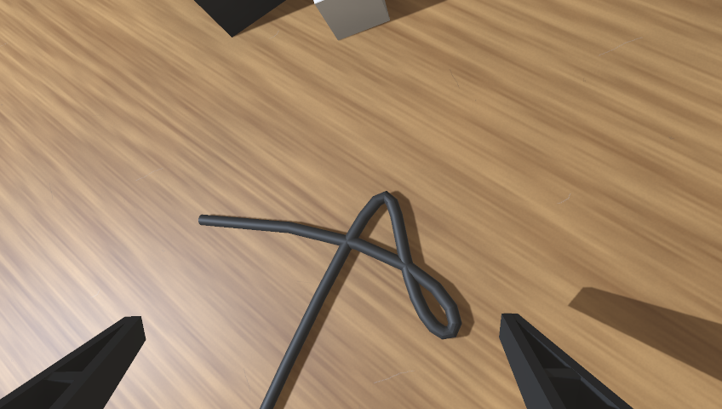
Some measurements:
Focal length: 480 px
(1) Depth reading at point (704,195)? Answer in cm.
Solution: 18.1 centimetres
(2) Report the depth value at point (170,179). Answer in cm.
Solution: 25.6 centimetres
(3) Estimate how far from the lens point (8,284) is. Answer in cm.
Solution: 27.5 centimetres
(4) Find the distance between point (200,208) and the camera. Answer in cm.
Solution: 24.7 centimetres
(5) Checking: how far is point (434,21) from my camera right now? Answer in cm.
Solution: 22.9 centimetres
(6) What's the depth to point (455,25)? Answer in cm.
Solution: 22.6 centimetres
